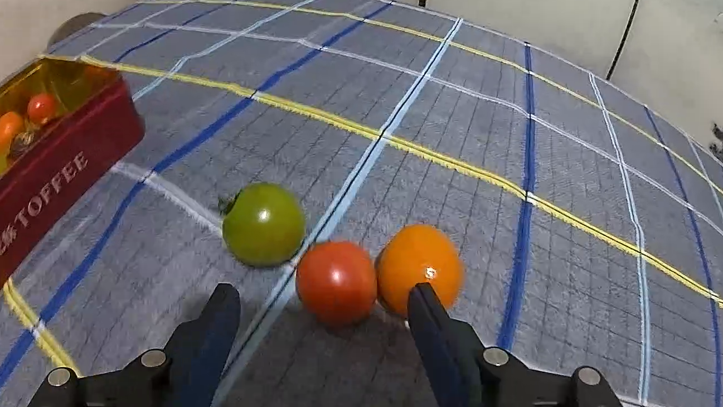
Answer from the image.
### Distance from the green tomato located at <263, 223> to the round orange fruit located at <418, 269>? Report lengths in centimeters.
6.6 centimeters

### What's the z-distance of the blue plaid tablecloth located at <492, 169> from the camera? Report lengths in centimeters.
21.0 centimeters

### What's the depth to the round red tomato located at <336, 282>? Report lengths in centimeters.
12.7 centimeters

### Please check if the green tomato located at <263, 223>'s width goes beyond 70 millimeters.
no

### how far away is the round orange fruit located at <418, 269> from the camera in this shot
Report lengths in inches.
5.0 inches

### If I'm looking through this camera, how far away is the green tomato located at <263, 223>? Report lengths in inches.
5.6 inches

